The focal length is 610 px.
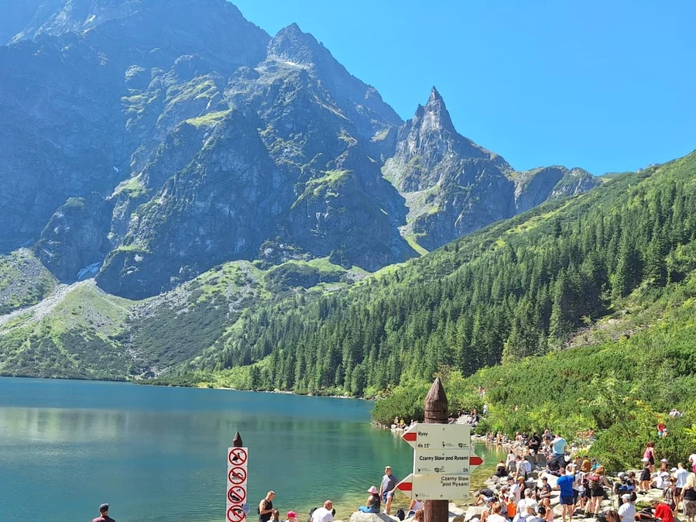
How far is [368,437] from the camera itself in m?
68.7

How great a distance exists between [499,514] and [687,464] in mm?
15197

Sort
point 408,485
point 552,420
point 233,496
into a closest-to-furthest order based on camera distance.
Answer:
point 408,485 → point 233,496 → point 552,420

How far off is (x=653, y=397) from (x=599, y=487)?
1099 inches

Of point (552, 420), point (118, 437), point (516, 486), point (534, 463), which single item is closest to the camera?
point (516, 486)

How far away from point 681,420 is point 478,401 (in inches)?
1496

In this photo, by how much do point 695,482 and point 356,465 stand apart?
105 ft

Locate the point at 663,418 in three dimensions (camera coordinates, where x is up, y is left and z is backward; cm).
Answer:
(-994, -1991, -3683)

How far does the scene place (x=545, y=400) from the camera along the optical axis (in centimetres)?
5728

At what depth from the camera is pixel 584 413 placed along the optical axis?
1885 inches

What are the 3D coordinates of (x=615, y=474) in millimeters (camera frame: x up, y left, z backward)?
(-12039, -15071, -33186)

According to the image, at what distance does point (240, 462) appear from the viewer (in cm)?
1218

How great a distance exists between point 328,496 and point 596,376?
80.2 feet

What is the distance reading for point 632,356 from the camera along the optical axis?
198 feet

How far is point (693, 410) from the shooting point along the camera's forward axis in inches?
1523

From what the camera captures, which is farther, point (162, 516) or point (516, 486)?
point (162, 516)

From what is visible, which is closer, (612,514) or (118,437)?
(612,514)

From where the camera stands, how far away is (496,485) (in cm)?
3337

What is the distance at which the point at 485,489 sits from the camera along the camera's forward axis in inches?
1125

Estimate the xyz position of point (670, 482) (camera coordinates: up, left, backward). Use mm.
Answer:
(-9141, -13339, -24126)

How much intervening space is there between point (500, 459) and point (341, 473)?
12.7 metres

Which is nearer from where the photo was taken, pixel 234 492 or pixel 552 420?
pixel 234 492

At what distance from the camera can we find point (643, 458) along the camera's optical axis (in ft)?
98.1
